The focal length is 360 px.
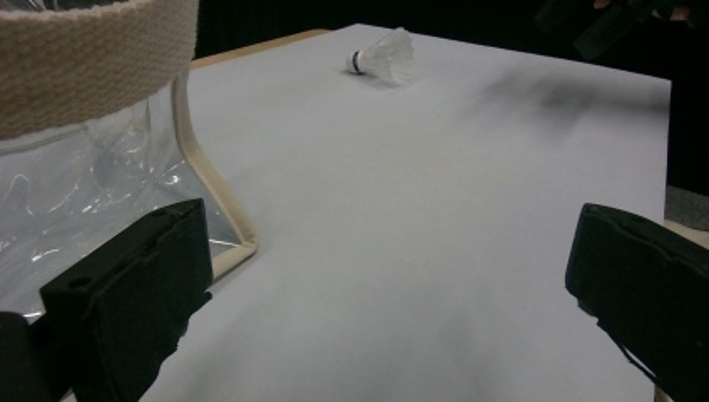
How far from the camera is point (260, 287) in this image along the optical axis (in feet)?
0.613

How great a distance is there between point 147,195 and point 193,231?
7.77 inches

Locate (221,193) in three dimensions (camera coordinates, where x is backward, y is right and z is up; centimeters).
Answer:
(-20.1, -7.4, 0.4)

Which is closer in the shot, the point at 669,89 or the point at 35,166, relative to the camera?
the point at 35,166

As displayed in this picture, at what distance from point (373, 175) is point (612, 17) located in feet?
0.800

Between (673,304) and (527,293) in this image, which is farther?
(527,293)

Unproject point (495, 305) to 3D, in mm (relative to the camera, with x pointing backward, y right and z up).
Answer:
(-181, 71, -52)

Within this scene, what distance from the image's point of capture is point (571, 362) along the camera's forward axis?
15.9 centimetres

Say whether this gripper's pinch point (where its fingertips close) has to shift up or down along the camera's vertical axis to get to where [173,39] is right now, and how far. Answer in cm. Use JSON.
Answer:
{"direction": "up", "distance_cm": 4.6}

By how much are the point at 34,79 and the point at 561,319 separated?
0.209 metres

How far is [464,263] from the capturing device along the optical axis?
0.204 metres

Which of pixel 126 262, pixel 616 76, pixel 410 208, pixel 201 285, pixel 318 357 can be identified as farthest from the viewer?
pixel 616 76

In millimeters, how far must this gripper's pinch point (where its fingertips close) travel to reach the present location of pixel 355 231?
111

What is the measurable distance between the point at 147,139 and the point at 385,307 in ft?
0.835

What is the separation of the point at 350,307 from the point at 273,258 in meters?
0.054

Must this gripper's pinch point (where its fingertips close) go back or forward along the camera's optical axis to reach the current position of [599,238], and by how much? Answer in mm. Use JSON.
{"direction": "back", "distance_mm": 36}

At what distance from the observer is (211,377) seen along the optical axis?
14.9cm

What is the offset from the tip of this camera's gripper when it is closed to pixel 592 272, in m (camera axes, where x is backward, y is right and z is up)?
(0.034, 0.043, -0.008)

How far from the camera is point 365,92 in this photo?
0.409 m

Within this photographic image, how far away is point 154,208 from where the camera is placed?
9.31 inches

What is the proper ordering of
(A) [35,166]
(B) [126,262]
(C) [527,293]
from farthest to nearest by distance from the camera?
(A) [35,166], (C) [527,293], (B) [126,262]

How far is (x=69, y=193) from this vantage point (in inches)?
9.72

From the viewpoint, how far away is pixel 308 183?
264mm

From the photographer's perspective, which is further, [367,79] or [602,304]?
[367,79]

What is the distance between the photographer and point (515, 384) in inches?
5.92

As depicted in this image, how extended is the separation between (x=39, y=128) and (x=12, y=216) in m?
0.223

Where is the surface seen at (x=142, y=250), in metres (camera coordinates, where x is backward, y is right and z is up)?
(-0.066, -0.039, -0.009)
